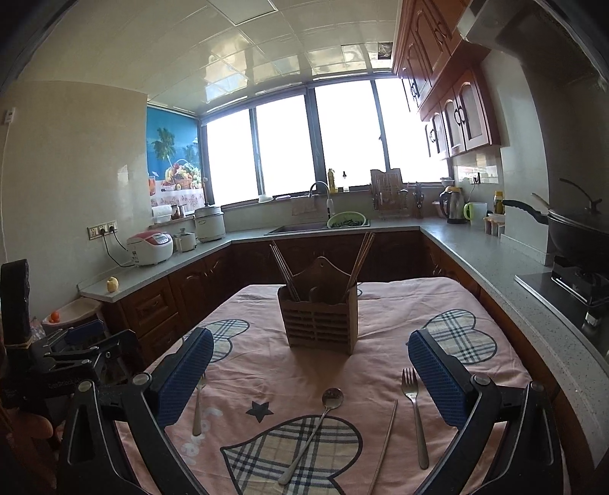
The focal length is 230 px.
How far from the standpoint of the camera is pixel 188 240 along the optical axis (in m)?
1.579

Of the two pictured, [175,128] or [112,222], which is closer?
[112,222]

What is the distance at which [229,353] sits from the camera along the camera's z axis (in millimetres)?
476

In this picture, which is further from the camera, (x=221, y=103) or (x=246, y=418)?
(x=221, y=103)

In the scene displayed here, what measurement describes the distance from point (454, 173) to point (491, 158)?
82.6 cm

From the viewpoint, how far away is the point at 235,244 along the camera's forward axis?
1.798 meters

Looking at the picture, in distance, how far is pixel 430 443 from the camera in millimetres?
208

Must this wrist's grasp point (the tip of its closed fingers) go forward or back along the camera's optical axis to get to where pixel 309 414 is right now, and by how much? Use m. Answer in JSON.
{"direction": "forward", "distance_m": 0.176}

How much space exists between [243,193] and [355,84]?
169.4 cm

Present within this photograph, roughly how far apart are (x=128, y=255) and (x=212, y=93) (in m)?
1.779

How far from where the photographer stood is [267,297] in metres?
0.756

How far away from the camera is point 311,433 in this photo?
270 millimetres

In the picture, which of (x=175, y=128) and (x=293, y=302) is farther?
(x=175, y=128)

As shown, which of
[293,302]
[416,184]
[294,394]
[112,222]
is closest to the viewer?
[294,394]

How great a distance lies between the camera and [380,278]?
5.254 ft

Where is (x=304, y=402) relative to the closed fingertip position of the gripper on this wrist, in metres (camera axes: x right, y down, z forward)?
(-0.008, 0.193, 0.202)

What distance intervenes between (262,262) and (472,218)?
1.514m

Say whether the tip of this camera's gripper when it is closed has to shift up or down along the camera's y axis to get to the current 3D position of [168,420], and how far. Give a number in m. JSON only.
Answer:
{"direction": "down", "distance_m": 0.020}

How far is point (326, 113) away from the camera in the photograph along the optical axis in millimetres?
2017

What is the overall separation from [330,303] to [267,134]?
232.2cm

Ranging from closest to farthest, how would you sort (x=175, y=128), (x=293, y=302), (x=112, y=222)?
(x=293, y=302), (x=112, y=222), (x=175, y=128)

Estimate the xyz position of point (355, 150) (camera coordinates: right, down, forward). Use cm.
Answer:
(45.2, -106.6, 206.4)

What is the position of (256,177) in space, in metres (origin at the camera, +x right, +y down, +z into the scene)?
(-0.559, -0.898, 2.358)

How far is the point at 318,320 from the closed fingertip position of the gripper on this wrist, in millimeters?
326

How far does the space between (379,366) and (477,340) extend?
0.218 m

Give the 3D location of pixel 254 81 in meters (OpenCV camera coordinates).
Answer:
(-0.543, -1.775, 1.772)

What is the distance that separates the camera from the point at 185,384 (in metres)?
0.075
